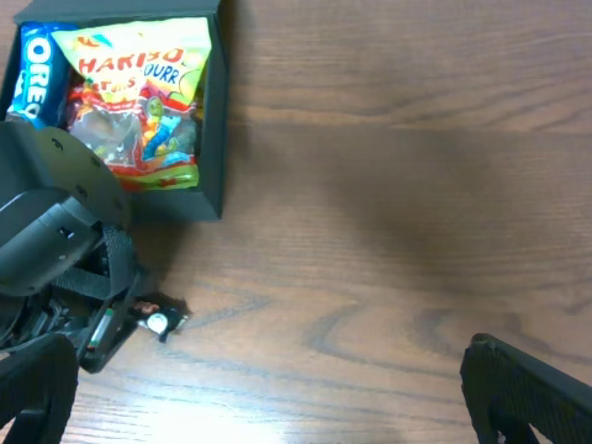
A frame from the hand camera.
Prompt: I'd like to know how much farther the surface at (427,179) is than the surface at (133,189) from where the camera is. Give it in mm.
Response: 76 millimetres

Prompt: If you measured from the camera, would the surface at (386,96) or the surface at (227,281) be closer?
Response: The surface at (227,281)

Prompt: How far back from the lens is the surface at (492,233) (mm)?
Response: 384 millimetres

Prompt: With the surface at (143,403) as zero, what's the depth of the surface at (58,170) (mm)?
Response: -181 millimetres

